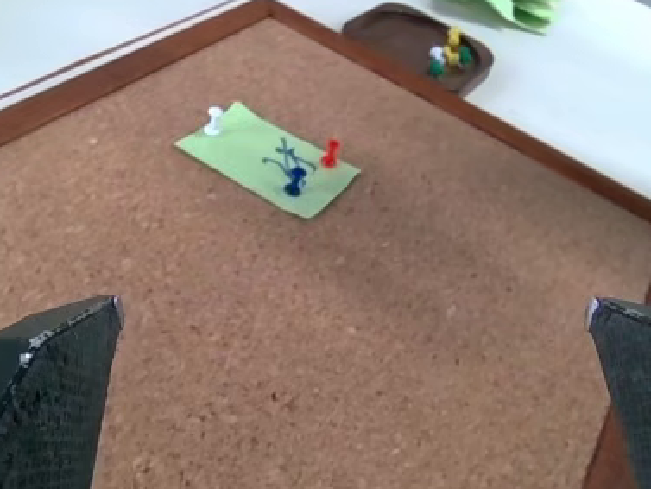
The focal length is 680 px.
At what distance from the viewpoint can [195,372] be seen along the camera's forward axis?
0.23 metres

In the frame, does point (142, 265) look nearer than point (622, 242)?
Yes

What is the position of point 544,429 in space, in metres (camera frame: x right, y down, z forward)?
(0.081, 0.069, 0.253)

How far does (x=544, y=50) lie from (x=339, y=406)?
393 mm

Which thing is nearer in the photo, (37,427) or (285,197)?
(37,427)

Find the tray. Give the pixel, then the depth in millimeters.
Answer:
[425, 42], 474 millimeters

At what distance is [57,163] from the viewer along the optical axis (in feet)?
0.94

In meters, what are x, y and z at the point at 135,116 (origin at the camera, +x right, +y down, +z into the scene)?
(-0.091, -0.061, 0.323)

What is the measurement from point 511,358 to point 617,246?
11.6cm

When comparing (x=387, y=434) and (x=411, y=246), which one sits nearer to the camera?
(x=387, y=434)

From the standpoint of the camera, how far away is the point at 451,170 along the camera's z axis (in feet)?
1.18

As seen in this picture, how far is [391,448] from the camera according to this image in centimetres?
22.9

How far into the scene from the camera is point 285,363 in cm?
24.2

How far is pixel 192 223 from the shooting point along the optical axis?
0.28 metres

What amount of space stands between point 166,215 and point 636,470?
22.1 centimetres

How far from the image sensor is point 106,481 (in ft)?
0.64

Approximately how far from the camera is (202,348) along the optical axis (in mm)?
237

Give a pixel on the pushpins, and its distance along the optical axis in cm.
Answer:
(292, 177), 31.6 cm

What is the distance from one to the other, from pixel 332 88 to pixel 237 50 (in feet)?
0.20
